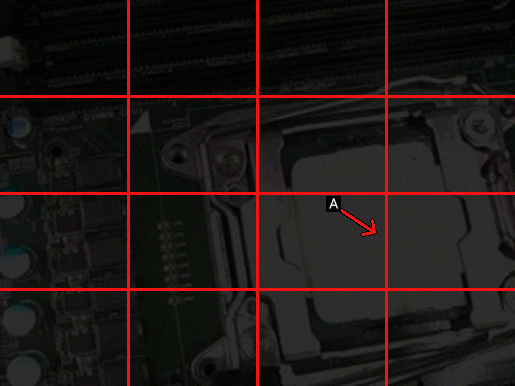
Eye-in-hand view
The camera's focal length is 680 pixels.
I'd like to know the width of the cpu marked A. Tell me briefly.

Around 4 cm across.

